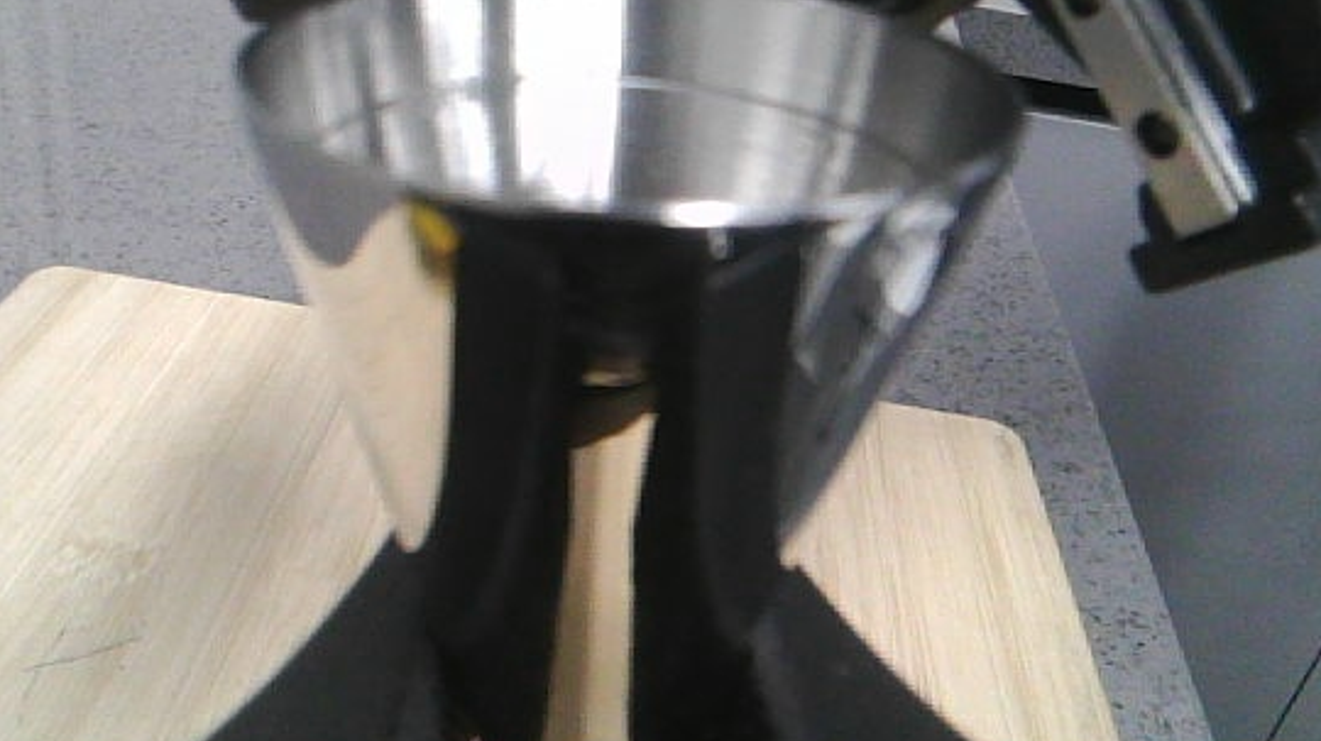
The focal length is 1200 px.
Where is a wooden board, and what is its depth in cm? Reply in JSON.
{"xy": [89, 534], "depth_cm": 26.2}
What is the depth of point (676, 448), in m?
0.064
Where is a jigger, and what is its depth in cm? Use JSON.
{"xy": [622, 226], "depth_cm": 5.5}
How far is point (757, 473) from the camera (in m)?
0.068
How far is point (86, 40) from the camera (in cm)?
53.5
